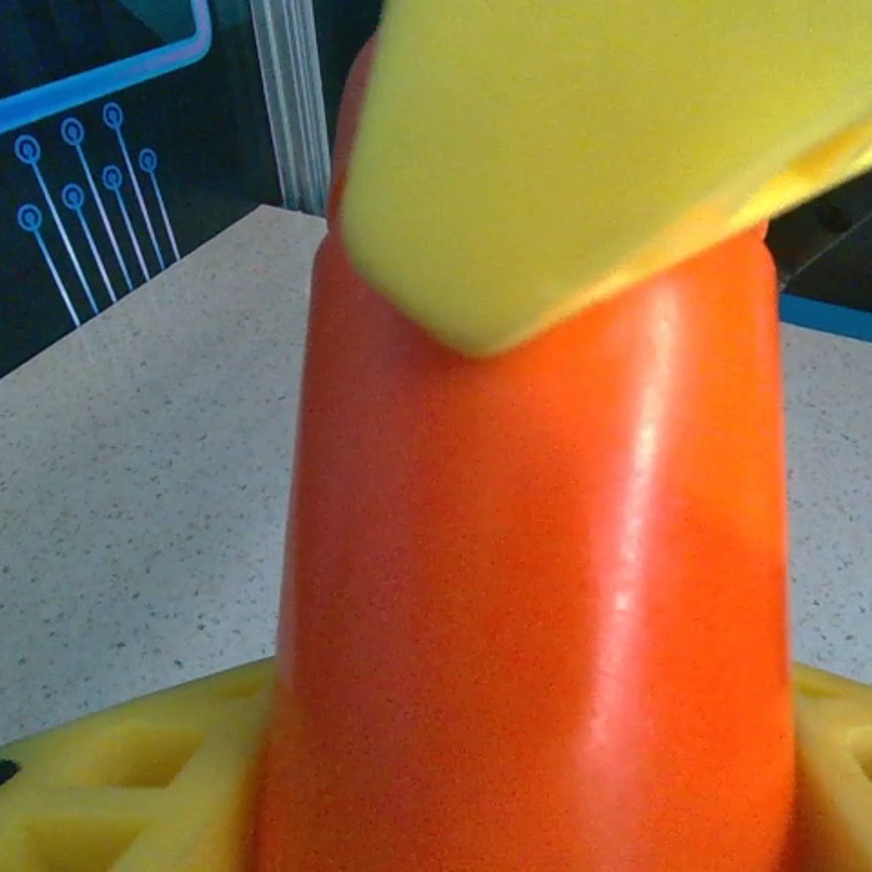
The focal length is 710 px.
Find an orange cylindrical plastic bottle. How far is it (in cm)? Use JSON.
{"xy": [533, 658], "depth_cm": 5.3}
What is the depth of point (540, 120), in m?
0.044
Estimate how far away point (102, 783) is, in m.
0.064
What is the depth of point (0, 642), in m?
0.334
